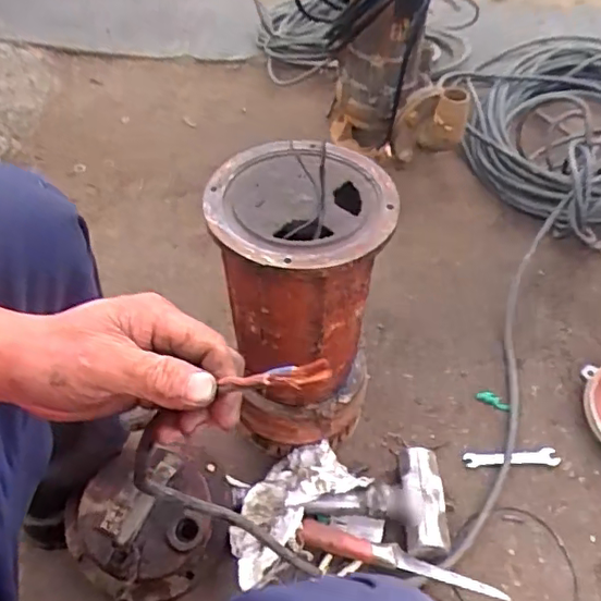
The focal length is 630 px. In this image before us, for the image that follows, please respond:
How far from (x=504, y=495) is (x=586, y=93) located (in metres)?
0.868

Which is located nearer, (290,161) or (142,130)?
(290,161)

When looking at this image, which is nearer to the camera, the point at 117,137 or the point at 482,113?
the point at 482,113

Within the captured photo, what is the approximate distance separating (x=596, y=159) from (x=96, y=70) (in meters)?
1.136

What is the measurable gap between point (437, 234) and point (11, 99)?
925 mm

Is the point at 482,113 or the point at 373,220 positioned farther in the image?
the point at 482,113

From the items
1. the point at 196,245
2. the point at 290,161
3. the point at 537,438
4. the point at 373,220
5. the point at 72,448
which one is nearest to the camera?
the point at 373,220

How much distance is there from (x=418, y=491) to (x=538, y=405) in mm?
239

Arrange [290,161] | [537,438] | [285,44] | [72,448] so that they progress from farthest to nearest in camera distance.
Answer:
1. [285,44]
2. [537,438]
3. [72,448]
4. [290,161]

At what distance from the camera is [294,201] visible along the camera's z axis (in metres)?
0.612

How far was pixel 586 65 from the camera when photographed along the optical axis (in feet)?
3.997

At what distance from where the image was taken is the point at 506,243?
1081mm

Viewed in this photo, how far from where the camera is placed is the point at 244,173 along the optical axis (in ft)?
2.137

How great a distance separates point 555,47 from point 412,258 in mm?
661

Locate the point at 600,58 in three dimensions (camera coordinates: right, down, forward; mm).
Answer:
(590, -477, 1231)

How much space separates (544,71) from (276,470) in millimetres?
951

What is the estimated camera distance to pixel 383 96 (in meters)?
1.146

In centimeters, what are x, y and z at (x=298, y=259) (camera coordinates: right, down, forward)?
(-0.1, -3.6, 54.8)

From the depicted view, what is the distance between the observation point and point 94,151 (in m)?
1.317

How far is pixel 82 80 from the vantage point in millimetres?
1462

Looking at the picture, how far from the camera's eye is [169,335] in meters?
0.327

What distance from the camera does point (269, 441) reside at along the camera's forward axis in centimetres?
81.4

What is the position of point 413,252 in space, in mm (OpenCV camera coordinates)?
(196, -84, 1088)
